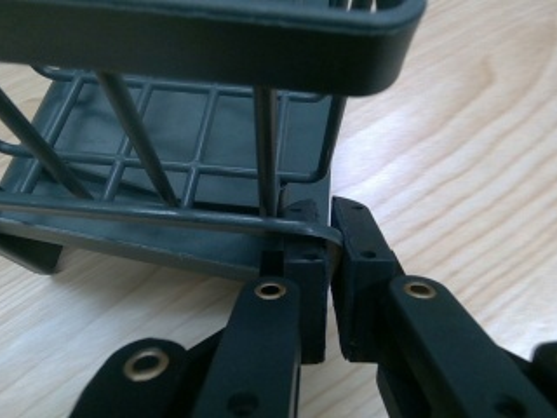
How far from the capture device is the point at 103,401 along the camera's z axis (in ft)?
0.163

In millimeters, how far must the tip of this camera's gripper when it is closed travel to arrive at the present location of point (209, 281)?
43

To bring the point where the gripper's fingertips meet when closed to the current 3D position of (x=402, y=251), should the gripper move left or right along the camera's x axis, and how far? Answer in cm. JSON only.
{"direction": "right", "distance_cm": 3.4}

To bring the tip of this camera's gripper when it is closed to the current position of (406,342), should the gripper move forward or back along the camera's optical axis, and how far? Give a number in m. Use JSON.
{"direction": "back", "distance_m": 0.051}

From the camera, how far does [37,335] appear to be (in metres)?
0.122

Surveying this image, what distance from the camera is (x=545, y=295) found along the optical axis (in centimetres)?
13.0

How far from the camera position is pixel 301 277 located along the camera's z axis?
7.4 cm

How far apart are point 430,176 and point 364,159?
0.027 m

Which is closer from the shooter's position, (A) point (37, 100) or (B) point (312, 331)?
(B) point (312, 331)

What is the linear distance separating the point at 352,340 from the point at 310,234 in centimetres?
2.4

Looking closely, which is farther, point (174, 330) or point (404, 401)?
point (174, 330)

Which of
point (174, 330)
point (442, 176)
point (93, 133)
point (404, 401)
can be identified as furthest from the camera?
point (442, 176)

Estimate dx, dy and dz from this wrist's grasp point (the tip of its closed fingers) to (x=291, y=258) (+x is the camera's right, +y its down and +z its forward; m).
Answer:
(-0.009, 0.002, -0.039)

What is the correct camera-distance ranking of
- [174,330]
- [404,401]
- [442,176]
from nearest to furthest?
[404,401]
[174,330]
[442,176]

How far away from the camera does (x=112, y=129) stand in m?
0.104

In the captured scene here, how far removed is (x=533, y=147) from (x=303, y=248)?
0.136m

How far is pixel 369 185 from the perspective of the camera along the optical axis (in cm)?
14.9

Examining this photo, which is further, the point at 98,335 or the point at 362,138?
the point at 362,138

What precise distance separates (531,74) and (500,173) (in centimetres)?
6.5

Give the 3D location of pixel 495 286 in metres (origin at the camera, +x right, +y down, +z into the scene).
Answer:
(0.077, 0.027, 0.131)

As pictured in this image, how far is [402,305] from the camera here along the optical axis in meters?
0.066

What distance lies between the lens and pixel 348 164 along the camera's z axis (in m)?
0.153

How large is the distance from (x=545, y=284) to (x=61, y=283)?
0.554 ft

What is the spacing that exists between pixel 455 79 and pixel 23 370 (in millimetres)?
205

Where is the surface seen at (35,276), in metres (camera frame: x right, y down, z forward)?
(-0.083, 0.023, 0.130)

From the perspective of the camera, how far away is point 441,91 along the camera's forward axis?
17.2 centimetres

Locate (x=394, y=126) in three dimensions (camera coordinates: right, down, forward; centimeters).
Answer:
(5.0, -3.6, 16.3)
